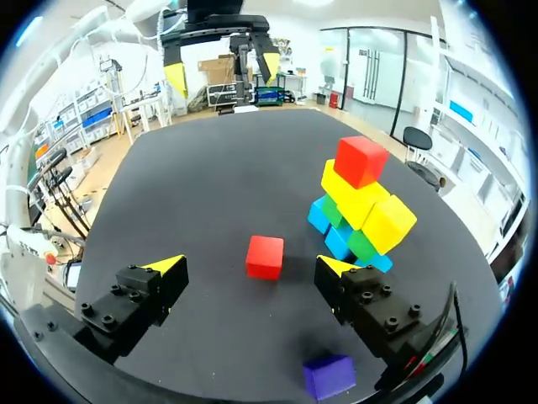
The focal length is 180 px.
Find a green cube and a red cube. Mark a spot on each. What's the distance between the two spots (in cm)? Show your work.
Green cube: at (359, 244), depth ~ 13.3 cm
Red cube: at (266, 250), depth ~ 15.0 cm
Gap across the image ~ 8.2 cm
Depth gap = 15.0 - 13.3 = 1.7 cm
Distance = sqrt(gap across the image**2 + depth gap**2) = sqrt(8.2**2 + 1.7**2) = 8.4 cm
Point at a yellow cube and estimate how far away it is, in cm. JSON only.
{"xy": [389, 222], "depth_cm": 9.6}
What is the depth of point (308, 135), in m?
0.42
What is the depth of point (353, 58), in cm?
277.9
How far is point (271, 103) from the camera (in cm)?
361.7
